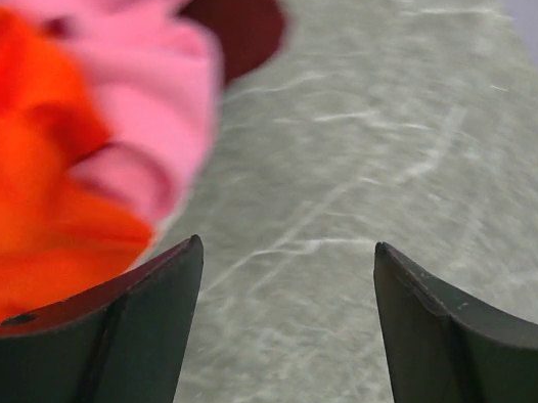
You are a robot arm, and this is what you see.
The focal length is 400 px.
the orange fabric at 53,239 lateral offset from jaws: left by 0.08 metres
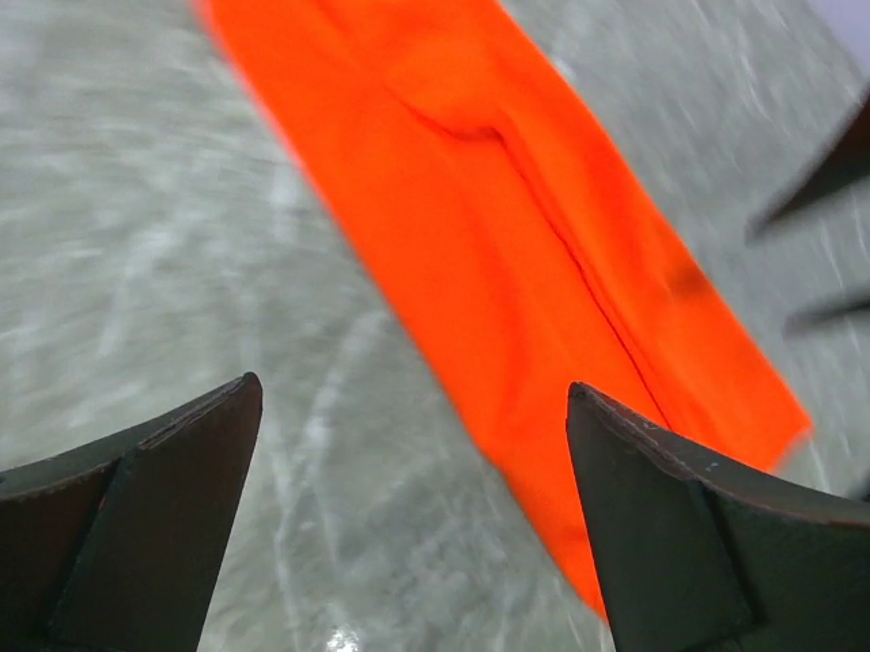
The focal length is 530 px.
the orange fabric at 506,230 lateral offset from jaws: right by 0.06 metres
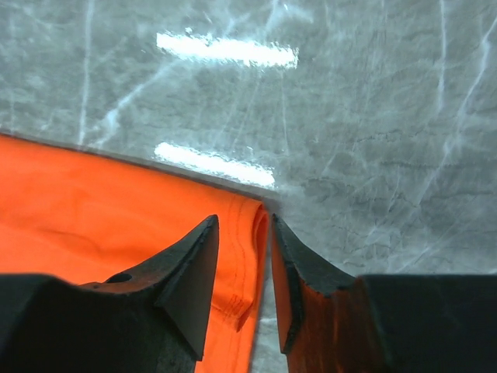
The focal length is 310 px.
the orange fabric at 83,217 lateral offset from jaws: left by 0.14 metres
